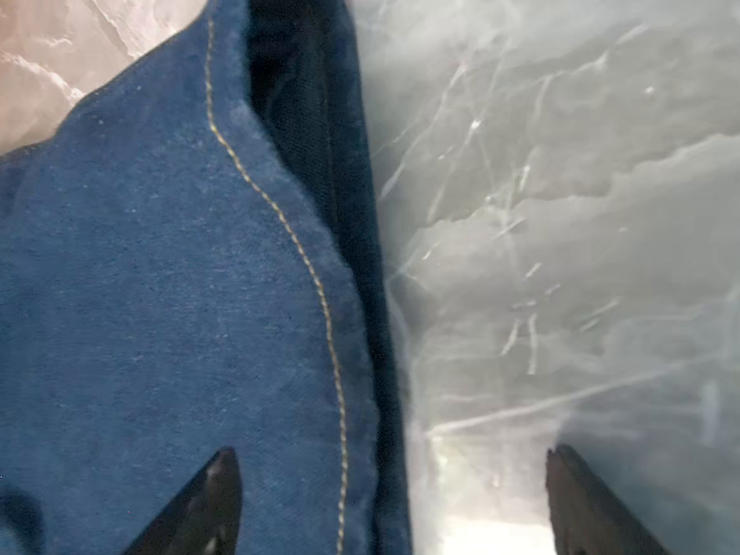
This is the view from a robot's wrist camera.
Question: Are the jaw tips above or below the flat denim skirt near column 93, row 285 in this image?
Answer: below

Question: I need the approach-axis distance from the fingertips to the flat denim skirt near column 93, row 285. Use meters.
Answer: approximately 0.080 m

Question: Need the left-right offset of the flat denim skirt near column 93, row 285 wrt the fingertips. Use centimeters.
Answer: left 11.5 cm

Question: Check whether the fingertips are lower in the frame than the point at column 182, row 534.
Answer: no

